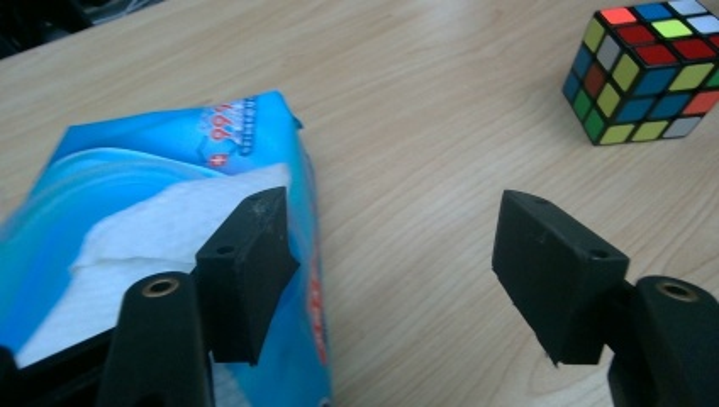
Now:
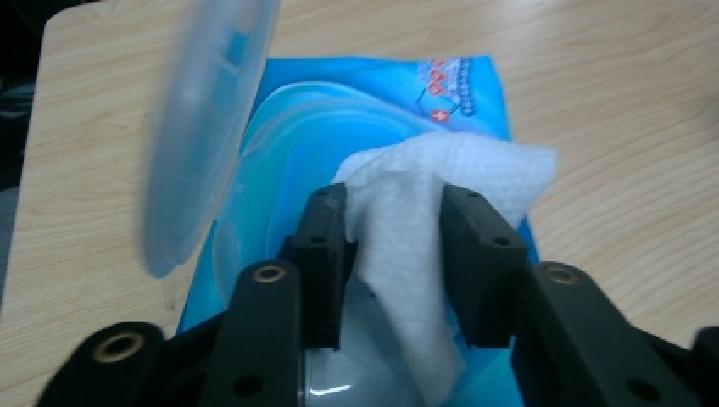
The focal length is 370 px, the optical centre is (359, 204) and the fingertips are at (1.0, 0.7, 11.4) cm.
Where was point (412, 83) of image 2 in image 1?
[194, 132]
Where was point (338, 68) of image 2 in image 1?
[125, 129]
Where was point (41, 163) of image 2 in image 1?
out of view
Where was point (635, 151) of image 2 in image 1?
[465, 148]
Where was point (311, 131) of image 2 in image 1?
[76, 202]
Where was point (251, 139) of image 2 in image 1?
[10, 223]
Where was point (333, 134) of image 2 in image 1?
[97, 202]
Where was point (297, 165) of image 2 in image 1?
[51, 246]
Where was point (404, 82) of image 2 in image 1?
[186, 132]
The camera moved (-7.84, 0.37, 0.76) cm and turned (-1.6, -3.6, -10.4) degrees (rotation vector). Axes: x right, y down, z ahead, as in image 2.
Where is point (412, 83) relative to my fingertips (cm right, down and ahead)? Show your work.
Same point in image 1: (194, 132)
Lens distortion: small
With the camera's turn undone = (194, 132) rotated by (1.6, 3.6, 10.4) degrees = (236, 97)
Shift in x = 236 - 412 = -176 px
Pixels from centre = 236 - 359 = -123 px
Depth = (focal length * move right - pixels from centre * move ahead) / shift = (370 * (-7.84) - (-123) * 0.76) / (-176) = (-2900.8 - (-93.48)) / (-176) = -2807.32 / (-176) = 16.0 cm
Right of the camera = (x - centre x) * depth / focal length = (412 - 359) * 16.0 / 370 = 2.3 cm
Down from the camera = (y - centre y) * depth / focal length = (83 - 204) * 16.0 / 370 = -5.2 cm
From the fingertips = (right, down, depth) - fingertips = (2.3, -5.2, 16.0) - (1.0, 0.7, 11.4) = (1.3, -5.9, 4.6) cm
Between the fingers? no
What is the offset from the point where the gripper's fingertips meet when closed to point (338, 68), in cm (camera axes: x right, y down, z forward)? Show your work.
Same point in image 1: (125, 129)
Lens distortion: small
With the camera's turn undone = (125, 129) rotated by (1.6, 3.6, 10.4) degrees = (172, 83)
Shift in x = 172 - 338 = -166 px
Pixels from centre = 172 - 359 = -187 px
Depth = (focal length * move right - pixels from centre * move ahead) / shift = (370 * (-7.84) - (-187) * 0.76) / (-166) = (-2900.8 - (-142.12)) / (-166) = -2758.68 / (-166) = 16.6 cm
Right of the camera = (x - centre x) * depth / focal length = (338 - 359) * 16.6 / 370 = -0.9 cm
Down from the camera = (y - centre y) * depth / focal length = (68 - 204) * 16.6 / 370 = -6.1 cm
From the fingertips = (right, down, depth) - fingertips = (-0.9, -6.1, 16.6) - (1.0, 0.7, 11.4) = (-1.9, -6.8, 5.2) cm
Between the fingers? no
